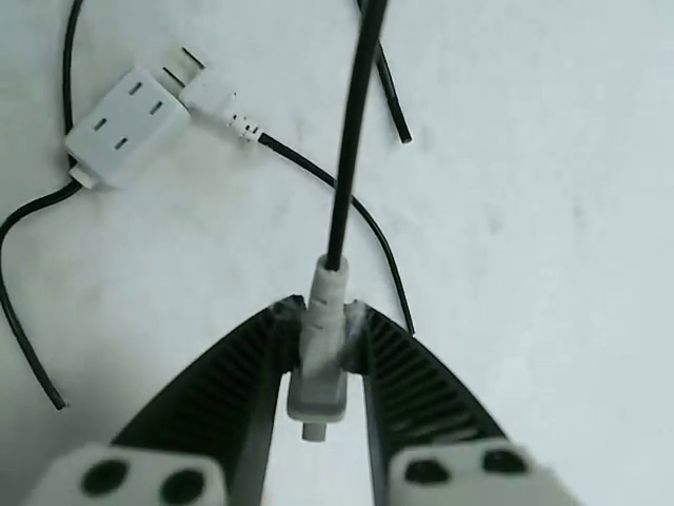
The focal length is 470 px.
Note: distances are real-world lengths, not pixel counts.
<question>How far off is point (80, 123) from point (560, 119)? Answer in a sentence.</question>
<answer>The distance from point (560, 119) to point (80, 123) is 23.4 cm.</answer>
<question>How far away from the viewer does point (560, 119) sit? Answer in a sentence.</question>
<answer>The camera depth at point (560, 119) is 24.6 cm.</answer>
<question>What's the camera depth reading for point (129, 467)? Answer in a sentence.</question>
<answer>The z-distance from the camera to point (129, 467) is 7.4 cm.</answer>
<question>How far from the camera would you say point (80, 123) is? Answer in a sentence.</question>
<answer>From the look of it, point (80, 123) is 21.9 cm from the camera.</answer>
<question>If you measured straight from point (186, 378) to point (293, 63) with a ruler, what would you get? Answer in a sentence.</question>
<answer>The distance from point (186, 378) to point (293, 63) is 17.7 cm.</answer>
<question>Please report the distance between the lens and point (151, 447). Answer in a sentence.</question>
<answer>The photo places point (151, 447) at a depth of 8.0 cm.</answer>
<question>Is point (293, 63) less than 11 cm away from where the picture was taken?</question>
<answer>no</answer>
